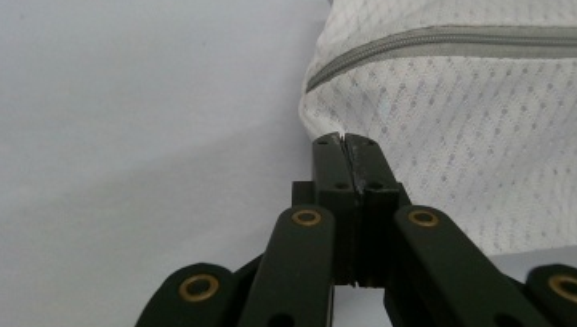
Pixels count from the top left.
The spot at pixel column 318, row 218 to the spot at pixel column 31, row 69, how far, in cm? It comes to 13.4 centimetres.
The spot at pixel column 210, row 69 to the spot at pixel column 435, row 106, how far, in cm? It comes to 9.8 centimetres.
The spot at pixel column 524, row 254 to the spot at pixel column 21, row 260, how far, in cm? It comes to 20.3 centimetres.
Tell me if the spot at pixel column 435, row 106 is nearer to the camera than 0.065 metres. no
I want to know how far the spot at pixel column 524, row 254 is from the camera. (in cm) Looks like 15.8 centimetres.
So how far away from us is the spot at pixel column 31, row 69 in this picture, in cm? It's 14.1 centimetres away.
